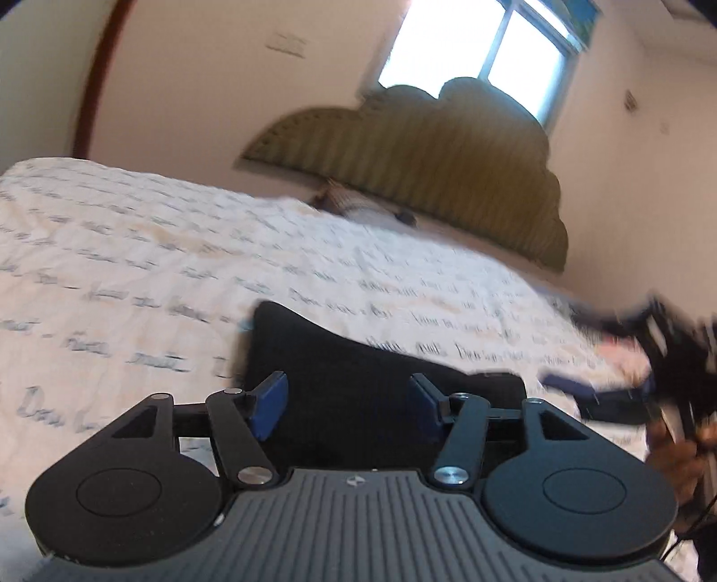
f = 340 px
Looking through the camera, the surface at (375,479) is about 0.060 metres away.
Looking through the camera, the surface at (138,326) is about 0.230 metres away.
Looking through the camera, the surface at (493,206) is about 1.731 metres away.
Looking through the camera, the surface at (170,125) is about 1.149 metres away.
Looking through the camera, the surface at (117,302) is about 0.237 metres away.
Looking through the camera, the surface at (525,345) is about 0.500 metres away.
